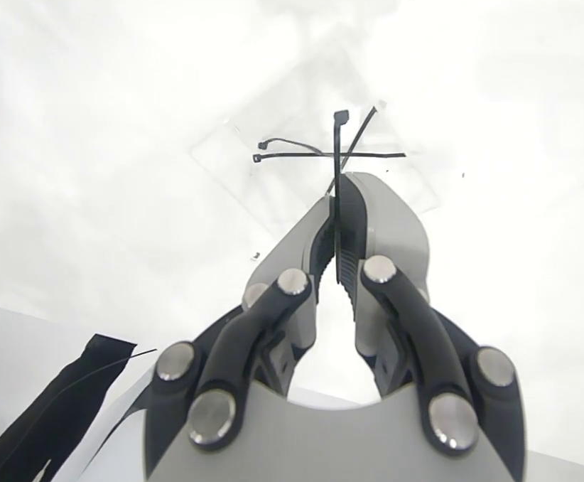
Along the camera's viewing axis, the white table at x=67, y=56 is 184 mm out.
The picture puts the point at x=213, y=272 at a depth of 291 mm.
The distance from the camera to the point at x=369, y=199 comes out to 104 mm.
Straight-line distance, the white table at x=67, y=56 to the point at x=202, y=324: 255 mm.
Relative to the camera, the point at x=550, y=254 is deeper than the point at x=393, y=239 by 95 mm.
Seen from the camera, the point at x=492, y=200 lies at a depth of 175 mm.
The estimated depth of the point at x=202, y=320 from the camera is 350 mm.
The distance from the camera to the point at x=202, y=324 comes out to 354 mm.
